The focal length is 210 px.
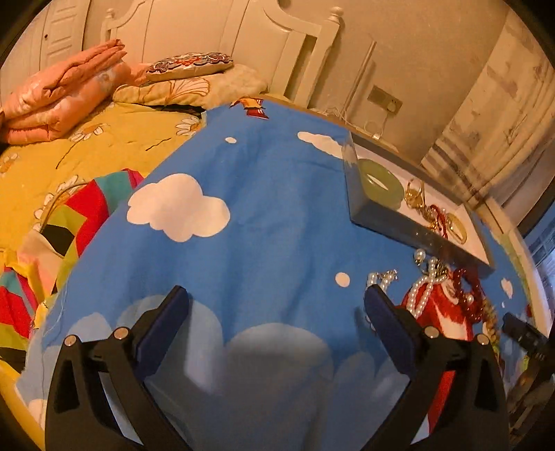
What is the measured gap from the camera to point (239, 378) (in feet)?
0.298

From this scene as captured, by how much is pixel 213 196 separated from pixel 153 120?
0.597 metres

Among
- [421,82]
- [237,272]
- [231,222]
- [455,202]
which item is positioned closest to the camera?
[237,272]

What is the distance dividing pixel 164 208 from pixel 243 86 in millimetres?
789

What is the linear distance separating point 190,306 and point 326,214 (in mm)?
139

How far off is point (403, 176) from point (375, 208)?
19.7 cm

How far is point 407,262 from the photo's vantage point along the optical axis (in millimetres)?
186

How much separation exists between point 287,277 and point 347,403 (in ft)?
0.312

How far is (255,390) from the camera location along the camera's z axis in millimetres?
88

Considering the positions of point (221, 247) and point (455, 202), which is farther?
point (455, 202)

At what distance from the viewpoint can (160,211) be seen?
0.443ft

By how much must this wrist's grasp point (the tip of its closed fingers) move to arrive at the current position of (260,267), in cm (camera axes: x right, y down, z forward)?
(-1.0, -0.9, 0.8)

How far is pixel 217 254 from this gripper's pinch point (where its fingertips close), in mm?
43

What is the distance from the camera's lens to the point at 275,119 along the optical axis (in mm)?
297

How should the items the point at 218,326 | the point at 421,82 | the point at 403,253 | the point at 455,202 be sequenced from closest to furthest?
the point at 218,326, the point at 403,253, the point at 455,202, the point at 421,82

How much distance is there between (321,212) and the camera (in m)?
0.192

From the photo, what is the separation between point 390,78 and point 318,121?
0.825 meters

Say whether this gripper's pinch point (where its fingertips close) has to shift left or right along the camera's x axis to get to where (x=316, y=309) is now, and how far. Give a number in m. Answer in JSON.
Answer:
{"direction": "right", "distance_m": 0.026}

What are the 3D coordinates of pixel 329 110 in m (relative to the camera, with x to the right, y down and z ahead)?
(0.262, -0.594, 0.932)

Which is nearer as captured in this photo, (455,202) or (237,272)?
(237,272)

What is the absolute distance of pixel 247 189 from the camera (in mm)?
182

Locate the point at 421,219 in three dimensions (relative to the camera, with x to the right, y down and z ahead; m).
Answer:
(0.201, -0.013, 0.247)

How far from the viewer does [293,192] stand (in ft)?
0.649

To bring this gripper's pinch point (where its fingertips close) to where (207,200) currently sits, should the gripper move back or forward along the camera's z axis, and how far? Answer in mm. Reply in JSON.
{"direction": "forward", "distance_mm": 28}

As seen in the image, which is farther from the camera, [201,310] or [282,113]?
[282,113]

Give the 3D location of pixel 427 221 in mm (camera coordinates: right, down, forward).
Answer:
(214, -11, 248)

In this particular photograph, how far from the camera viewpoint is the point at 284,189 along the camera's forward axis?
0.196m
